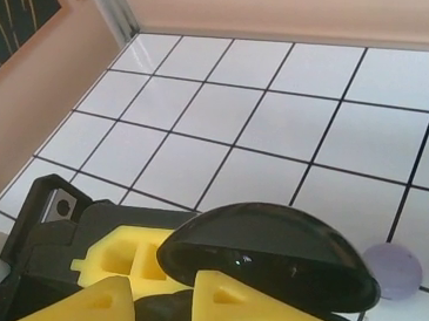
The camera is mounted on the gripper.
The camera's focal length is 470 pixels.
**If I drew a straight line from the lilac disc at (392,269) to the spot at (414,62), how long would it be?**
0.285 m

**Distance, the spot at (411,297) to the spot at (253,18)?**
0.468 m

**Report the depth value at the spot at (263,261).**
0.103 m

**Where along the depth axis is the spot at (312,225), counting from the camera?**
0.104 m

